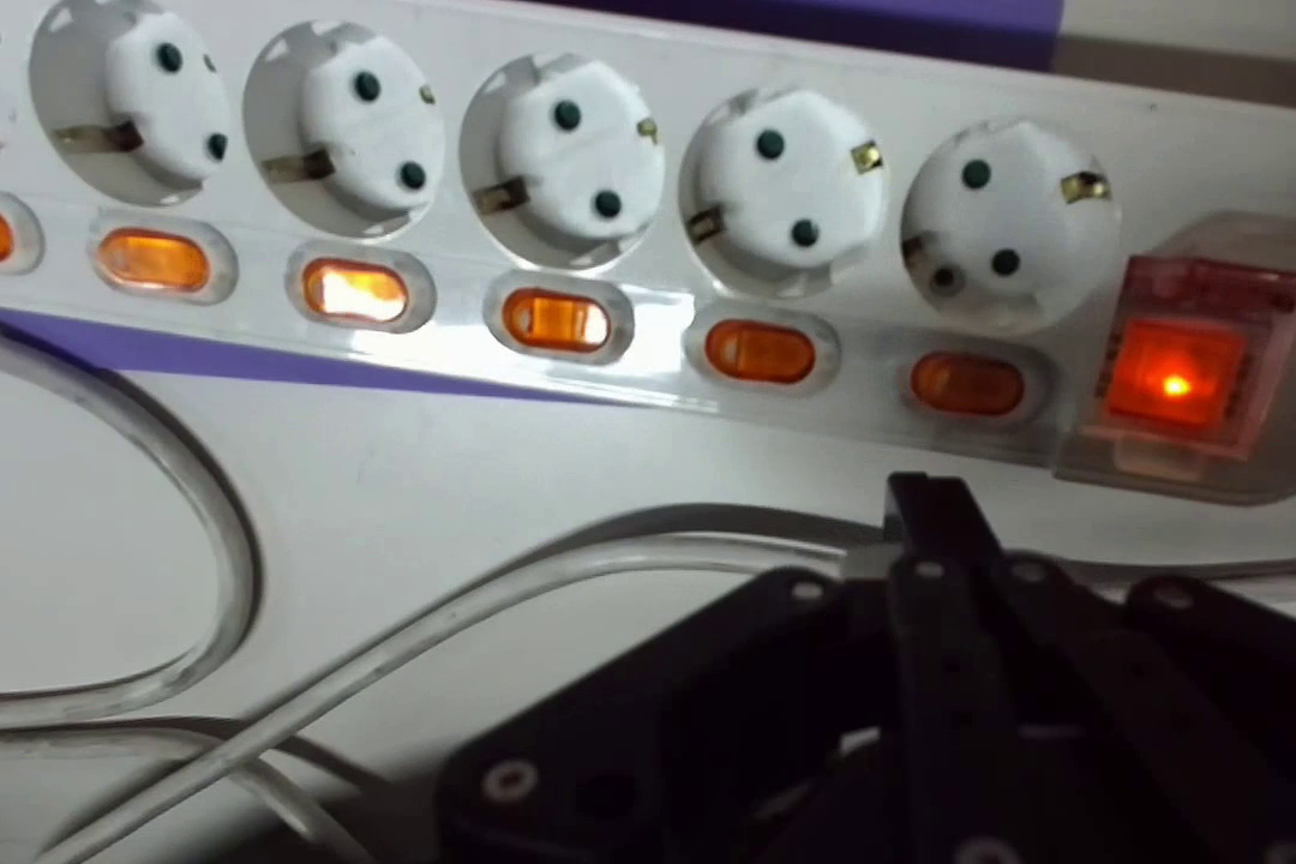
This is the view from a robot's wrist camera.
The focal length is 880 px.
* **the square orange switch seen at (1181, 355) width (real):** 2.3 cm
